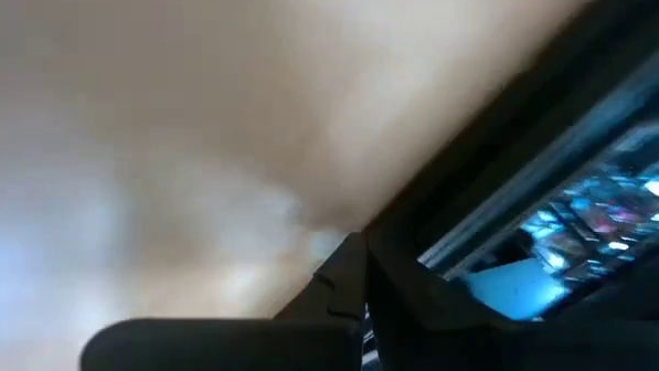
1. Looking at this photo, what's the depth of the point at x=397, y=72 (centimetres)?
6.9 centimetres
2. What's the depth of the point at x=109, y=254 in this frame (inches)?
2.9 inches
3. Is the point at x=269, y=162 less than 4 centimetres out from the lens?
Nope
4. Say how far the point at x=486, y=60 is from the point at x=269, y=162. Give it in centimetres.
5.2 centimetres
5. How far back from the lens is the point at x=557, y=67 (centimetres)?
8.8 centimetres
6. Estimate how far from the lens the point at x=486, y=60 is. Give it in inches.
3.1 inches
